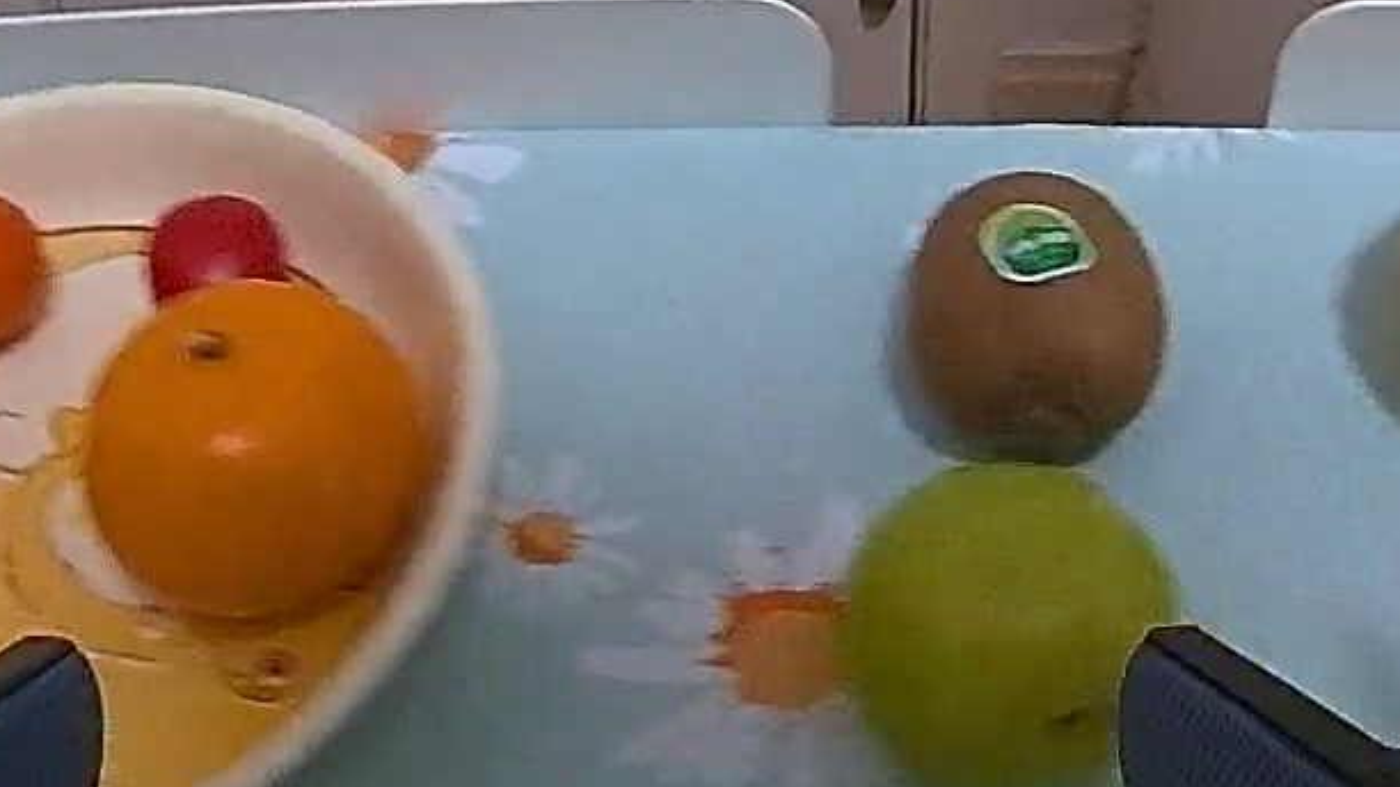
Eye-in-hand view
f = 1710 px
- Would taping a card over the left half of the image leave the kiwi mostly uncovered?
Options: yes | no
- yes
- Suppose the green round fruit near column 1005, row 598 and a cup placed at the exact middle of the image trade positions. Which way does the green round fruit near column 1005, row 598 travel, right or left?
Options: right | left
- left
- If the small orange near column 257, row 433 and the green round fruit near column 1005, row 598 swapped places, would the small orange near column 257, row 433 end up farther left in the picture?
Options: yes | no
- no
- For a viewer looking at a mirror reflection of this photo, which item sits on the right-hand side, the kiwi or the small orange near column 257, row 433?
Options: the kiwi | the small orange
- the small orange
